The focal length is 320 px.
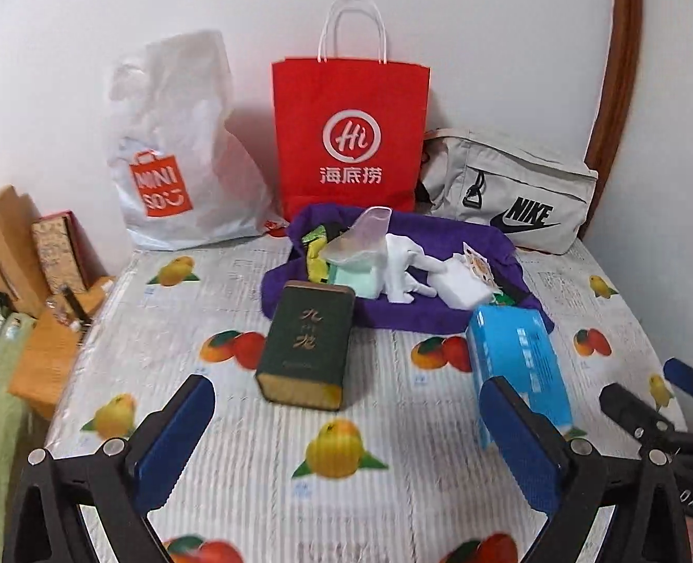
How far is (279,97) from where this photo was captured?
0.399m

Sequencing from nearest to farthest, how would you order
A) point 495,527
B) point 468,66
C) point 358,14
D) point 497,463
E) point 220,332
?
point 495,527 < point 497,463 < point 220,332 < point 358,14 < point 468,66

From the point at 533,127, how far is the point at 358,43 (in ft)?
1.362

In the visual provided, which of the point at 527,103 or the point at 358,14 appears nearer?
the point at 358,14

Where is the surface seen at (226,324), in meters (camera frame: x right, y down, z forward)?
(-0.151, 0.054, 0.381)

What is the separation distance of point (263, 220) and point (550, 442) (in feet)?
1.656

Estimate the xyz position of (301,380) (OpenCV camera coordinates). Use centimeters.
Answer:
(-3.9, 8.6, 26.6)

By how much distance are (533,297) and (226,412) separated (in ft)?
1.329

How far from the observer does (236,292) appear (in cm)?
42.1

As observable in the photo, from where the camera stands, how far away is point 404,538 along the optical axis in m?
0.209

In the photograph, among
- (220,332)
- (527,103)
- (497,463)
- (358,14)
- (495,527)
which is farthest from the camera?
(527,103)

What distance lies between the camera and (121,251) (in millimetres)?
657

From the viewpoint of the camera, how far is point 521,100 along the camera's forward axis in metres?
0.518

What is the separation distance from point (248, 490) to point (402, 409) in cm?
17.4

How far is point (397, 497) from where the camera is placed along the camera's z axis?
240mm

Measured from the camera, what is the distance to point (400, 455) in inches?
10.71

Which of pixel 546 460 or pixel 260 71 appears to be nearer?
pixel 546 460

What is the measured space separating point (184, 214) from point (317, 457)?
36.4 centimetres

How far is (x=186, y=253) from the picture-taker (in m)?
0.476

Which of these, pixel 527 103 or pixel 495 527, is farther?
pixel 527 103

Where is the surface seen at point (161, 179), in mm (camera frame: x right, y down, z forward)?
(-250, -139, 367)

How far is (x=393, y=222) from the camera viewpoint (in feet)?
1.712

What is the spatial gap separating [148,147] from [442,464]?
50.3 cm
